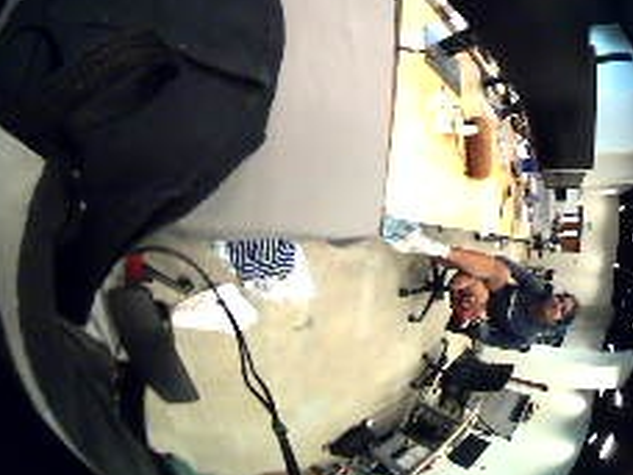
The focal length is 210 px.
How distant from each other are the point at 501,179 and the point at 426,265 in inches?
43.77

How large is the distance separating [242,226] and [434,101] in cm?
51.6

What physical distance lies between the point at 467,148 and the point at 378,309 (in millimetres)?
1292

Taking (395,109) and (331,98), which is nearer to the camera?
(331,98)

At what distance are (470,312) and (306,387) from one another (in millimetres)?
1141

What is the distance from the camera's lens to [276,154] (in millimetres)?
215

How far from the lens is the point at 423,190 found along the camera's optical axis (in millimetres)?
433

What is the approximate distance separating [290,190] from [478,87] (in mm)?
993

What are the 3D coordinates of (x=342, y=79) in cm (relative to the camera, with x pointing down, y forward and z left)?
(-21.0, 23.4, -3.3)

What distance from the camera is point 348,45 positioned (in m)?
0.228

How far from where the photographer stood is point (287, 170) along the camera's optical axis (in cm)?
22.4

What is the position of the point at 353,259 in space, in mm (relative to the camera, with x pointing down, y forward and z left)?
(143, 1342, -231)

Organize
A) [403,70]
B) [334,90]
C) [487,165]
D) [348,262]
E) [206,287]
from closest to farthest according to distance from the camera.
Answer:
[334,90], [403,70], [487,165], [206,287], [348,262]

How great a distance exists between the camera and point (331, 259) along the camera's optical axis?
1258mm

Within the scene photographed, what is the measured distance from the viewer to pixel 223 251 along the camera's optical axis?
3.116 ft

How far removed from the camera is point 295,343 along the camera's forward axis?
4.025 ft

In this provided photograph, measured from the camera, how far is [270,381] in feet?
3.891

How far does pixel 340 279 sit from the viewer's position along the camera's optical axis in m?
1.313

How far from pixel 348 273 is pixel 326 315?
288 mm

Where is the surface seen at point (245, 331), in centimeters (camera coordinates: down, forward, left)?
(49.5, 106.6, 36.3)

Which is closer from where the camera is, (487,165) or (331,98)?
(331,98)

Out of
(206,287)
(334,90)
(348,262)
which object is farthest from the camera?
(348,262)

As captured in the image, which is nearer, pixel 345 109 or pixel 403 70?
pixel 345 109
